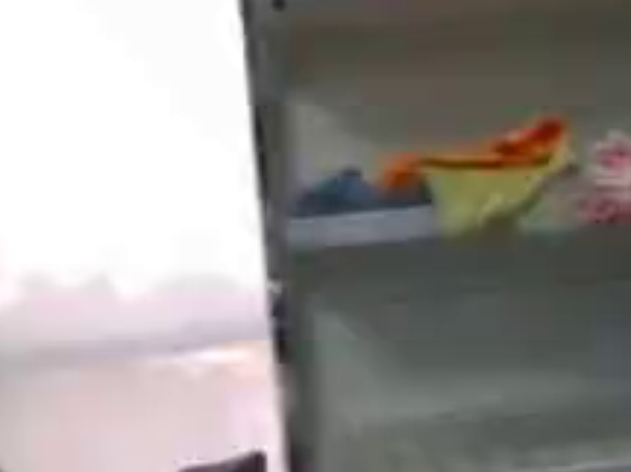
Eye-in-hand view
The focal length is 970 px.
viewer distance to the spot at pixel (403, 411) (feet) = 5.3
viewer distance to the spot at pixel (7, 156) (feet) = 6.1
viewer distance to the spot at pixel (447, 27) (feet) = 5.2
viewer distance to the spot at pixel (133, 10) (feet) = 6.1
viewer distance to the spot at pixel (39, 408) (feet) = 6.1
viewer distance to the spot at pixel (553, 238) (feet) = 5.3
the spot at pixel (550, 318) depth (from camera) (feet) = 5.3
